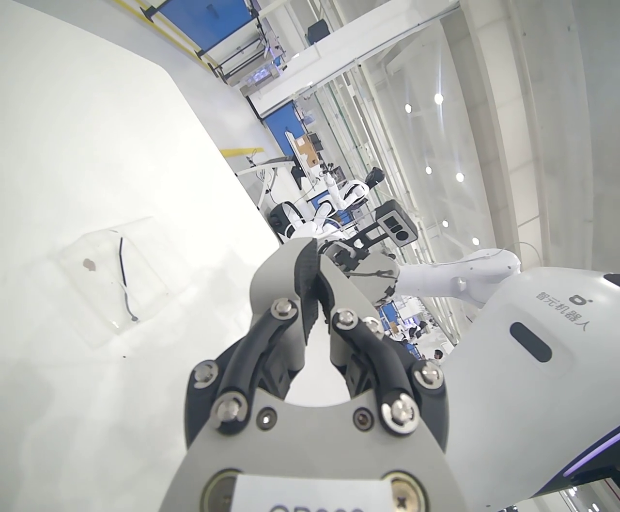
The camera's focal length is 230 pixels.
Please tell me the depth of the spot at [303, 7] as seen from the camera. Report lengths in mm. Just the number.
4194
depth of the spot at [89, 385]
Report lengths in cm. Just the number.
17.7
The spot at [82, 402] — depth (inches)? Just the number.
6.6
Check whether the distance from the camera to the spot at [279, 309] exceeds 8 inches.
No
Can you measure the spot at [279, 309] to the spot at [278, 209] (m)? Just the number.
2.923
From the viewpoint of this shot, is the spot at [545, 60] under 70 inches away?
No
